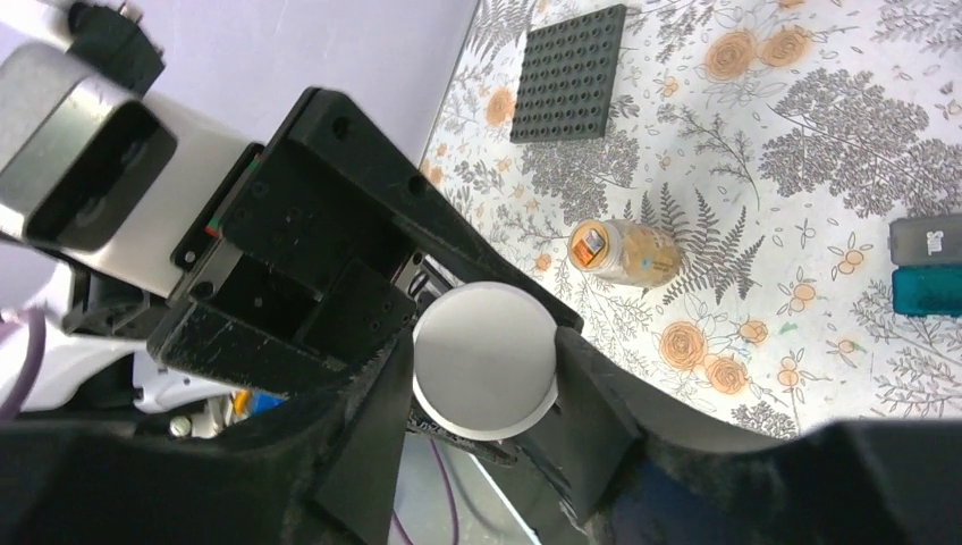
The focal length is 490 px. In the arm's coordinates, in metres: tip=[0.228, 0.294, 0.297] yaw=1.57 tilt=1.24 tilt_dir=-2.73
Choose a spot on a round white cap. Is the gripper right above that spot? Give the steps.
Round white cap: at (486, 386)
Going straight down, the gripper lands at: (806, 349)
Offset right in the image ≈ 0.011 m (measured in the arm's xy plane; from this camera angle, the point appears left of the landing spot)
Offset up in the image ≈ -0.014 m
Image right, in the arm's axes = (cos(yaw), sin(yaw)) = (cos(1.57), sin(1.57)) = (0.001, 1.000)
Image up, in the arm's axes = (-sin(yaw), cos(yaw)) = (-1.000, 0.001)
Move = offset right × image right + offset up × image up = 0.011 × (0.001, 1.000) + (-0.014) × (-1.000, 0.001) = (0.014, 0.011) m
New position = tip + move = (0.228, 0.294) + (0.014, 0.011) = (0.242, 0.305) m
Length of the move = √(0.014² + 0.011²) = 0.018 m
Lined up (within 0.02 m)? 0.018 < 0.02, so yes
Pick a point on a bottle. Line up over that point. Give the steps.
Bottle: at (623, 250)
Going straight down, the gripper lands at: (806, 349)
Offset right in the image ≈ -0.086 m
Offset up in the image ≈ 0.073 m
Image right, in the arm's axes = (cos(yaw), sin(yaw)) = (cos(1.57), sin(1.57)) = (0.001, 1.000)
Image up, in the arm's axes = (-sin(yaw), cos(yaw)) = (-1.000, 0.001)
Move = offset right × image right + offset up × image up = -0.086 × (0.001, 1.000) + 0.073 × (-1.000, 0.001) = (-0.073, -0.086) m
New position = tip + move = (0.228, 0.294) + (-0.073, -0.086) = (0.155, 0.208) m
Length of the move = √((-0.073)² + (-0.086)²) = 0.113 m
Lined up already (within 0.02 m)? 0.113 ≥ 0.02, so no
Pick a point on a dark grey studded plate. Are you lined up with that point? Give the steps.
Dark grey studded plate: at (570, 65)
Going straight down, the gripper lands at: (806, 349)
Offset right in the image ≈ -0.180 m
Offset up in the image ≈ 0.297 m
Image right, in the arm's axes = (cos(yaw), sin(yaw)) = (cos(1.57), sin(1.57)) = (0.001, 1.000)
Image up, in the arm's axes = (-sin(yaw), cos(yaw)) = (-1.000, 0.001)
Move = offset right × image right + offset up × image up = -0.180 × (0.001, 1.000) + 0.297 × (-1.000, 0.001) = (-0.297, -0.180) m
New position = tip + move = (0.228, 0.294) + (-0.297, -0.180) = (-0.069, 0.114) m
Length of the move = √((-0.297)² + (-0.180)²) = 0.347 m
Lined up (within 0.02 m)? 0.347 ≥ 0.02, so no
